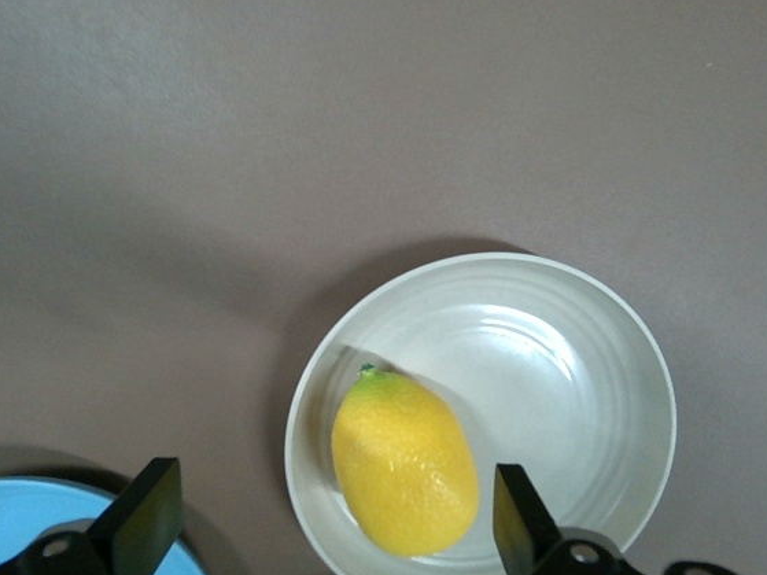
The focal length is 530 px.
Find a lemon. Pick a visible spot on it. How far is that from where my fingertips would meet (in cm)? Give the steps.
Where the fingertips would meet: at (338, 488), depth ≈ 16.4 cm
Lemon: at (405, 474), depth ≈ 22.3 cm
Ahead = object depth − fingertip depth = 22.3 − 16.4 = 5.9 cm
Right of the fingertips ≈ 2.4 cm
Down from the fingertips ≈ 1.6 cm
Straight-line distance = √(ahead² + right² + down²) = √(5.9² + 2.4² + 1.6²) = 6.6 cm
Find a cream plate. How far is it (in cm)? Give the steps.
Location: (552, 376)
Edges: (292, 501), (660, 352)
Size in the image = √((660 − 292)² + (501 − 352)²) = 397 px
Physical size ≈ 19.4 cm
Depth = focal length × physical size ÷ size in the image = 530 × 19.4 ÷ 397 = 25.9 cm
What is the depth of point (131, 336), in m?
0.264
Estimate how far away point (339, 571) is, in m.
0.268
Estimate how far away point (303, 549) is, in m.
0.293
